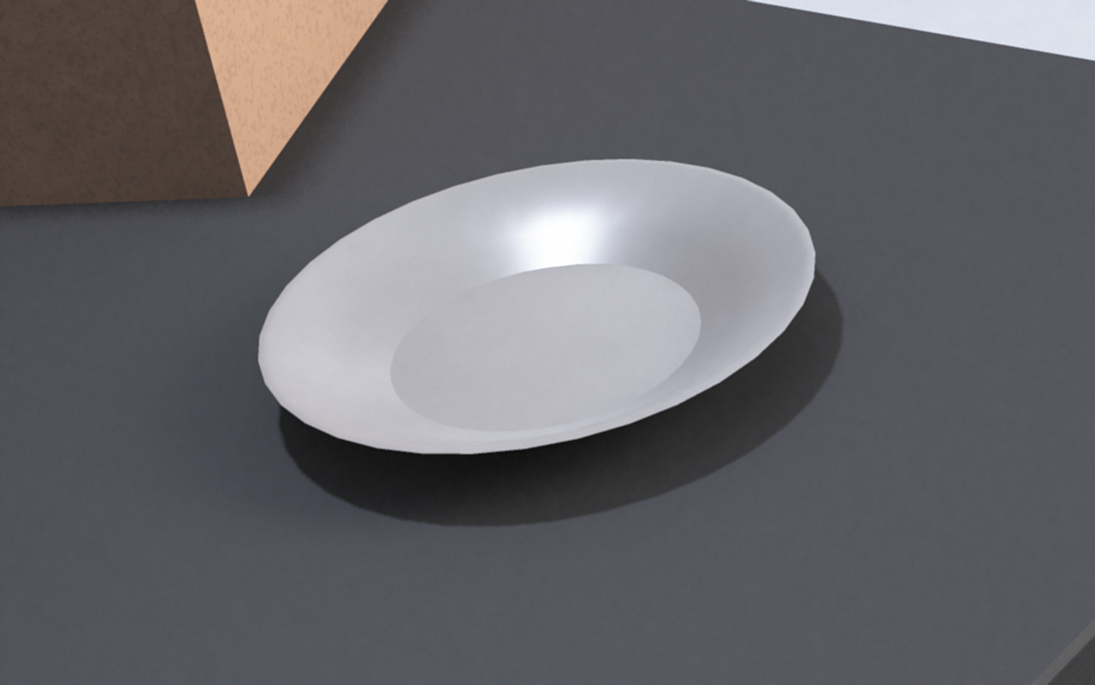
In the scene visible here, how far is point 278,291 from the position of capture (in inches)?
36.08

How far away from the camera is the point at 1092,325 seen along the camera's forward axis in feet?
2.644

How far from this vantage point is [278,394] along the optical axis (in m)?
0.816

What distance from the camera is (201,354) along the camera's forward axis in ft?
2.918

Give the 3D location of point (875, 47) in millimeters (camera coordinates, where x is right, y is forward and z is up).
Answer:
(116, 990, 104)

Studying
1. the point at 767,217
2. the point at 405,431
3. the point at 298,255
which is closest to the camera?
the point at 405,431

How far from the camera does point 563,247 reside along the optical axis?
0.891m

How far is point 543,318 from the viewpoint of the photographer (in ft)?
2.824

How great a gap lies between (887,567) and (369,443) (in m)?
0.153

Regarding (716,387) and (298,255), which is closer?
(716,387)

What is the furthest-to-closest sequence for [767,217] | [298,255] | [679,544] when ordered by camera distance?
[298,255], [767,217], [679,544]

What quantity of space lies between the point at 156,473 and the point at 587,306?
14.1cm

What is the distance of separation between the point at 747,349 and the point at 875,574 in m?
0.095

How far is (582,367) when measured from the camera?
0.831m

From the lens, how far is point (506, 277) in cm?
88.7

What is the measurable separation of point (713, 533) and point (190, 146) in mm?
306

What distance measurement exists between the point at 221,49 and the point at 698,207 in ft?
0.622

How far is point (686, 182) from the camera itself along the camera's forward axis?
2.910 feet

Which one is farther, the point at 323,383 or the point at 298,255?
the point at 298,255

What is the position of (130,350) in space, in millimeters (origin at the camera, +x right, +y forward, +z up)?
(-134, 901, -3)

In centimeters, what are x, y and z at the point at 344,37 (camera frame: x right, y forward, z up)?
(-7.7, 106.7, 11.6)

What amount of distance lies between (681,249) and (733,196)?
0.076ft
